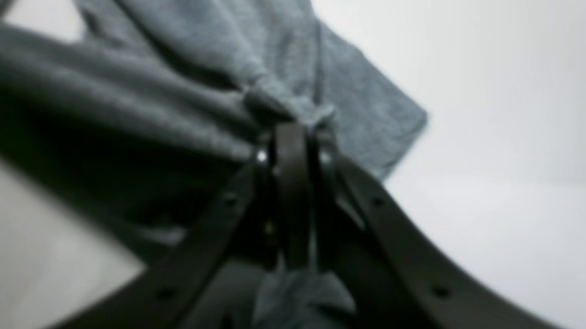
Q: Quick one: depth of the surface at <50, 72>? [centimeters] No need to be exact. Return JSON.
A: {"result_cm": 18}
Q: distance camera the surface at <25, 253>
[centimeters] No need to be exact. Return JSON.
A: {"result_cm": 19}
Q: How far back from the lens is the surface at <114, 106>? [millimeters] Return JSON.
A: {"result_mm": 180}
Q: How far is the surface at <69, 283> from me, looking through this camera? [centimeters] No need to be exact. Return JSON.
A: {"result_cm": 18}
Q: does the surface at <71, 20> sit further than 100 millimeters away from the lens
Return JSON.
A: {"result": true}
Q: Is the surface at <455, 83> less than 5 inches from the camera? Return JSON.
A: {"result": false}
